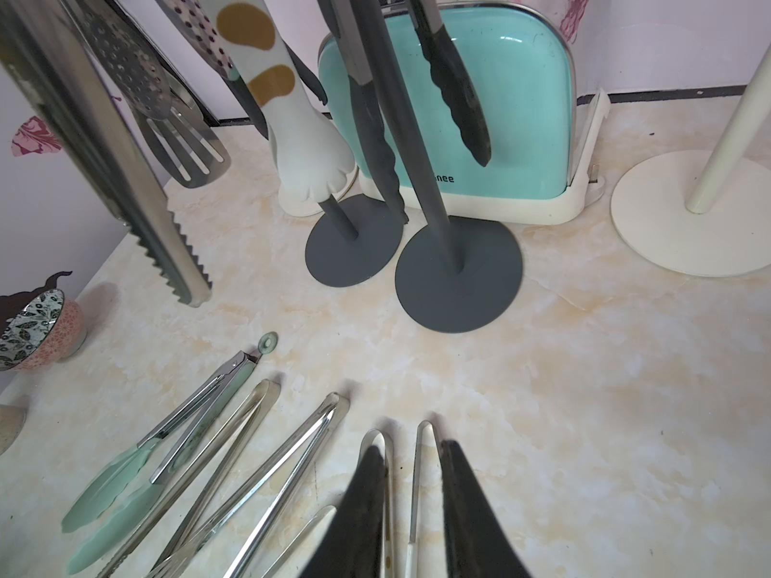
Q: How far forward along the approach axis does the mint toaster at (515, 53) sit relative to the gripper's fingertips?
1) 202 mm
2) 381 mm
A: 1)
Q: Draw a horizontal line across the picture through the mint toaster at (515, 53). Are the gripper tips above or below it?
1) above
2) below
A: 2)
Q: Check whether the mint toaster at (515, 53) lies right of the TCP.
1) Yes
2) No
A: 1)
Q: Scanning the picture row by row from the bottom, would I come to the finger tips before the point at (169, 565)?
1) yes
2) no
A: 2)
